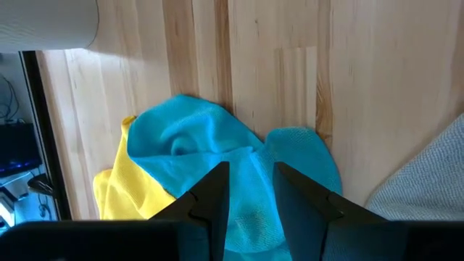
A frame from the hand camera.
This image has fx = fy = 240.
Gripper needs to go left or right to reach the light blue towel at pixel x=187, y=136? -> Left, that's it.
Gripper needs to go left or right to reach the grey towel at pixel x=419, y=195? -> Right, that's it.
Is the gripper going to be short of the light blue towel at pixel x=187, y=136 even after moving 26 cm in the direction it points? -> No.
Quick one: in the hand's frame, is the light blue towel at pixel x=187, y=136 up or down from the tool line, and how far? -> You'd move 1.9 in down.
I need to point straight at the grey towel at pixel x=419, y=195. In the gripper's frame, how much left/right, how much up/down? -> Move the gripper 5.5 in right and 2.2 in down.
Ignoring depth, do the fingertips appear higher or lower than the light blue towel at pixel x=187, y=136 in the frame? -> The fingertips are lower in the frame.
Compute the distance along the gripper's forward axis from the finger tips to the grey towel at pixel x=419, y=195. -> It's 2.5 in.
